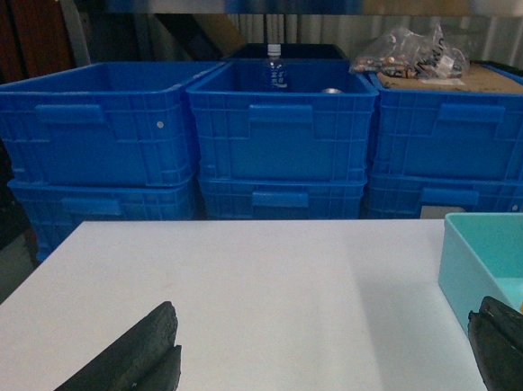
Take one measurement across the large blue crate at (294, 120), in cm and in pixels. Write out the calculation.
Physical size ~ 28.5 cm
Edge pixels: (196, 120), (369, 120)
Apparent size = 369 - 196 = 173 px
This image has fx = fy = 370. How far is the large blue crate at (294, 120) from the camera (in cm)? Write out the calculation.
Depth = focal length * physical size / apparent size = 370 * 28.5 / 173 = 61.0 cm
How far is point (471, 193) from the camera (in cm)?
67.0
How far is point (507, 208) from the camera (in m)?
0.694
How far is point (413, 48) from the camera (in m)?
0.777
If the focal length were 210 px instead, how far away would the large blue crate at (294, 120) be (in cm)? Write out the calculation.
Depth = focal length * physical size / apparent size = 210 * 28.5 / 173 = 34.6 cm
